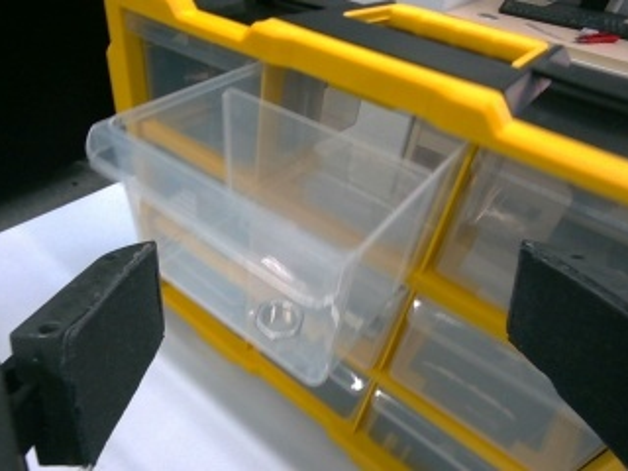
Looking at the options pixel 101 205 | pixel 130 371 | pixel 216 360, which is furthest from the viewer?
pixel 101 205

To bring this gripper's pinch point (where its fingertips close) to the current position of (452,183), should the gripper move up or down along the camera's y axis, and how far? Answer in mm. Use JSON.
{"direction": "up", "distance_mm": 30}

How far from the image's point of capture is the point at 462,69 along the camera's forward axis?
0.199 meters

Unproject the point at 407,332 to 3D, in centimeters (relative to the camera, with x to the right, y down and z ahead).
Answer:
(5.7, 6.0, 26.6)

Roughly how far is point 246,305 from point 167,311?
309 millimetres

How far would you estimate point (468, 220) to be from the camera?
0.209m

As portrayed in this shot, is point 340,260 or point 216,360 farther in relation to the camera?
point 216,360

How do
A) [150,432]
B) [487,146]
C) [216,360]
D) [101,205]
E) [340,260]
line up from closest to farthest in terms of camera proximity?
[340,260], [487,146], [150,432], [216,360], [101,205]

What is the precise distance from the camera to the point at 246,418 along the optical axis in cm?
37.7

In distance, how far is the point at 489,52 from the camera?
276 millimetres

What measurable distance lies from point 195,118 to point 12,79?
1.351m

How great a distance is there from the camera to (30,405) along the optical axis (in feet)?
0.197

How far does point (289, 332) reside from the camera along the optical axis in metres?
0.174

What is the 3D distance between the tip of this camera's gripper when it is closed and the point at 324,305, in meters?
0.019

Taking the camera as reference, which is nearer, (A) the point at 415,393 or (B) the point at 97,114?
(A) the point at 415,393

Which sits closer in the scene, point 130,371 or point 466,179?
point 130,371

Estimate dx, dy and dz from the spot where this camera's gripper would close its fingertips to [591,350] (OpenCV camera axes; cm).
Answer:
(4.5, 1.4, -3.5)

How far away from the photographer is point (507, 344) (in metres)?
0.221

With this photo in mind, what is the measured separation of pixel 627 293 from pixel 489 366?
18.0 centimetres

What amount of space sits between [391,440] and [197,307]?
22.3 centimetres

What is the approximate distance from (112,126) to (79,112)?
1533 mm

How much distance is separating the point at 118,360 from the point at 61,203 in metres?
1.633

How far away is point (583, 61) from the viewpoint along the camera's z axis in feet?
3.610

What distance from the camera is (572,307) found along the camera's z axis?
81 millimetres

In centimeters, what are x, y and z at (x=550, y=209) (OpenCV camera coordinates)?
(9.6, -1.1, 17.7)

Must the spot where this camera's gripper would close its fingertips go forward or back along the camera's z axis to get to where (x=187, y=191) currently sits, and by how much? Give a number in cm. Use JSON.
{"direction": "forward", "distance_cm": 3.1}

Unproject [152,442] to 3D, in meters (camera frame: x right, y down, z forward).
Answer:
(-0.135, 0.173, 0.350)
